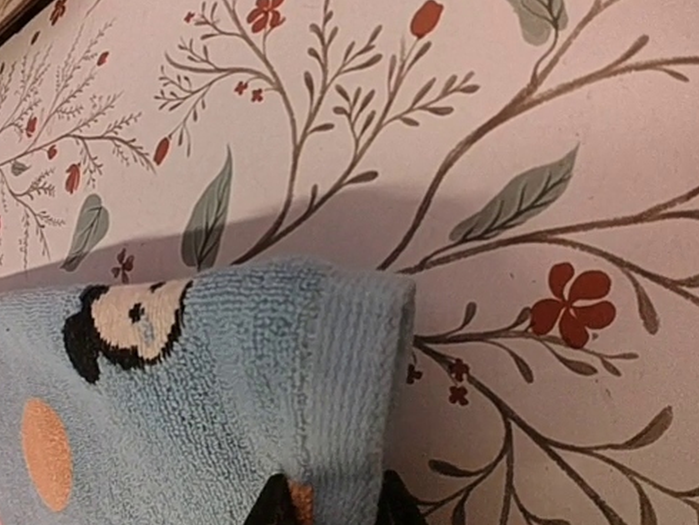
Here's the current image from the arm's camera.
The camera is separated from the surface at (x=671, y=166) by 7.5 centimeters.
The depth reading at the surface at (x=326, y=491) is 8.1 centimeters.
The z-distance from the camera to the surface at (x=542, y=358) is 8.5 centimeters.
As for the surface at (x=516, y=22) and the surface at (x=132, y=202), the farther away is the surface at (x=132, y=202).
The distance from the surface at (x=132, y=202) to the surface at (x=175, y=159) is 2.2 centimeters.
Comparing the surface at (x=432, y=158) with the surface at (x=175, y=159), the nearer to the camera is the surface at (x=432, y=158).
